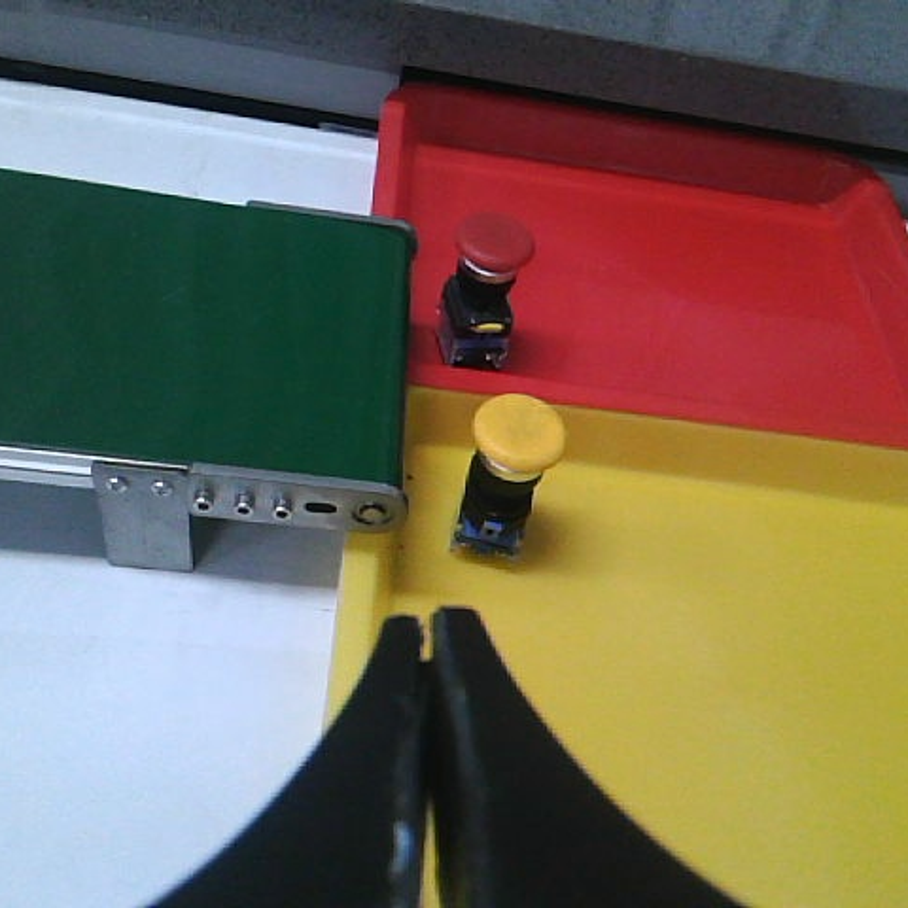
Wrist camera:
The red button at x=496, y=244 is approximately 4 centimetres in width.
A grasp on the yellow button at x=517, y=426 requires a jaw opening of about 4 centimetres.
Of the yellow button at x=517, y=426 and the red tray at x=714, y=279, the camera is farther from the red tray.
